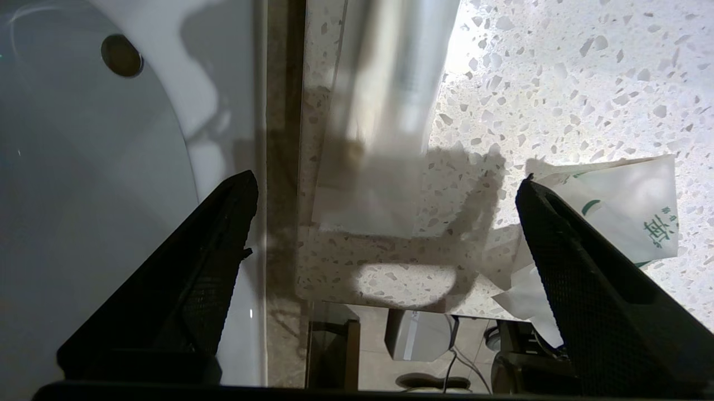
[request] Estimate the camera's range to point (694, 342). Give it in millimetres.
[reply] 68
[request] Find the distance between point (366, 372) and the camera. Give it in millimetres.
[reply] 1323
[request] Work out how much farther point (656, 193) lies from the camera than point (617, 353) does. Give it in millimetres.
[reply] 58
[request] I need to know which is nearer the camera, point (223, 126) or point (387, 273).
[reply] point (387, 273)
